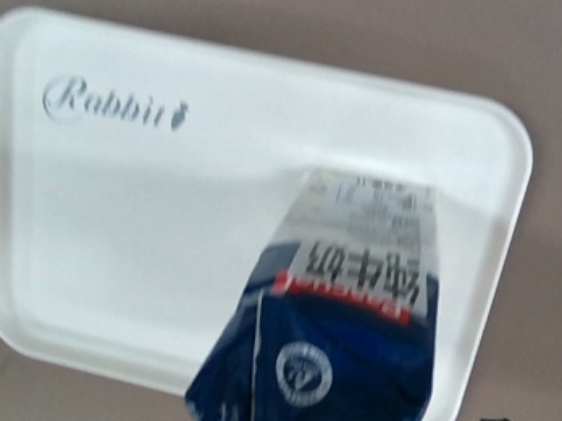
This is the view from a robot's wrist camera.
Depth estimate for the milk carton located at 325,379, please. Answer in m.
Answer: 0.176 meters
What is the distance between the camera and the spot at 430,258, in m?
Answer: 0.249 meters
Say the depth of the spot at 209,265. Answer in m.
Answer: 0.378 meters
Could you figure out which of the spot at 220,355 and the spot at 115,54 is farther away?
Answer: the spot at 115,54
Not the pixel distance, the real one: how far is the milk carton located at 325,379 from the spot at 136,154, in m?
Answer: 0.227 meters
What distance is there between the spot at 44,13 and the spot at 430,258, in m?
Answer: 0.249 meters
